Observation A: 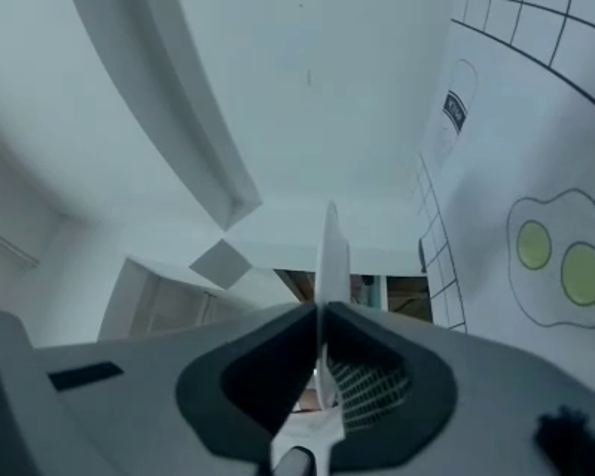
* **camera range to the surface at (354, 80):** 443 millimeters
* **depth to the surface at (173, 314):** 2769 millimeters
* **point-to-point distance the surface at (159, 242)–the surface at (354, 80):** 1089 millimeters
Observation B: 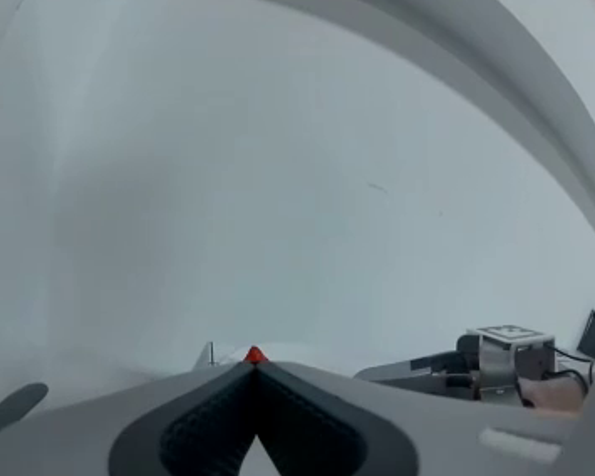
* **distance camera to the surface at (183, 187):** 329 millimeters
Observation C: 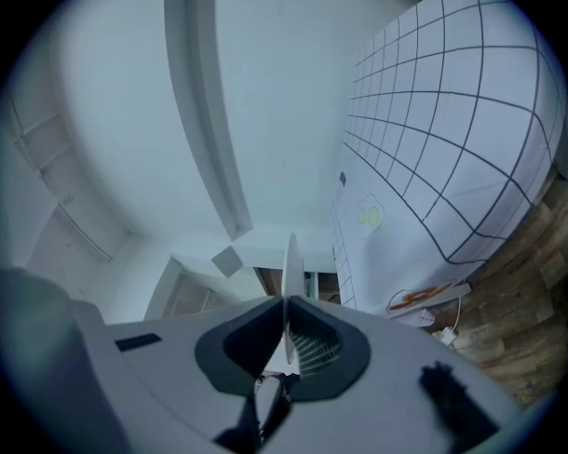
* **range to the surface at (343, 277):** 489 millimeters
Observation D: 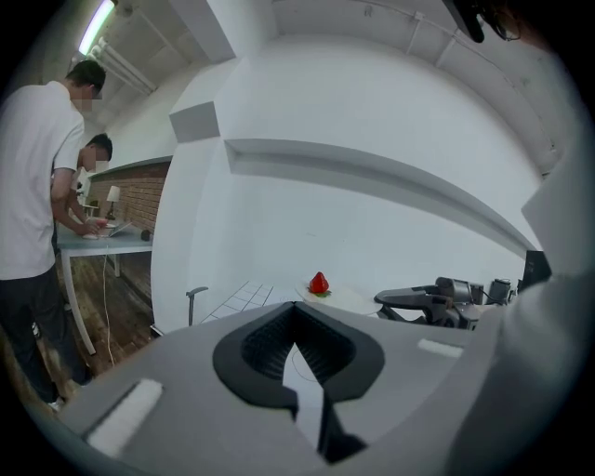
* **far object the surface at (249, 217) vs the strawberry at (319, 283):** the surface at (249, 217)
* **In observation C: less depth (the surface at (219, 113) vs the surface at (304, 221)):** the surface at (219, 113)
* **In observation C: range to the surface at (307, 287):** 1509 millimeters
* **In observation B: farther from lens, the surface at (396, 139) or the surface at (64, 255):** the surface at (396, 139)
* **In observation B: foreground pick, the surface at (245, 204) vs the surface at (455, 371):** the surface at (455, 371)
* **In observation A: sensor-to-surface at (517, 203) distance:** 174 millimeters
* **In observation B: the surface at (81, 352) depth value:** 275 millimeters
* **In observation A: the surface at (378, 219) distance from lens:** 906 millimeters
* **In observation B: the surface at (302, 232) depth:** 392 millimeters
